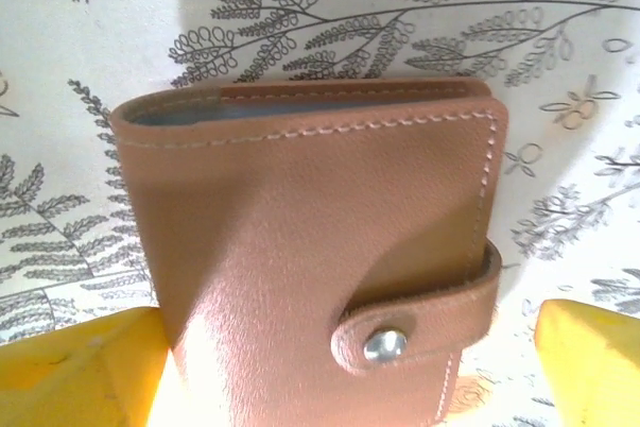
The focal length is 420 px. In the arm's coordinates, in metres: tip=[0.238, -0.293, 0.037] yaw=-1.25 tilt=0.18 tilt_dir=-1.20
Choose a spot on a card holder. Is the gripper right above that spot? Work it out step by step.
Card holder: at (308, 237)
Going straight down, the gripper lands at: (351, 324)
Gap right in the picture ≈ -0.009 m
Gap up in the picture ≈ 0.026 m
Picture right, in the arm's axes = (cos(yaw), sin(yaw)) = (cos(-1.25), sin(-1.25)) = (0.315, -0.949)
Picture up, in the arm's axes = (-sin(yaw), cos(yaw)) = (0.949, 0.315)
Move = gap right × picture right + gap up × picture up = -0.009 × (0.315, -0.949) + 0.026 × (0.949, 0.315) = (0.022, 0.017) m
New position = tip + move = (0.238, -0.293) + (0.022, 0.017) = (0.260, -0.276) m
Length of the move = √(0.022² + 0.017²) = 0.028 m
Lined up (within 0.02 m)? 0.028 ≥ 0.02, so no
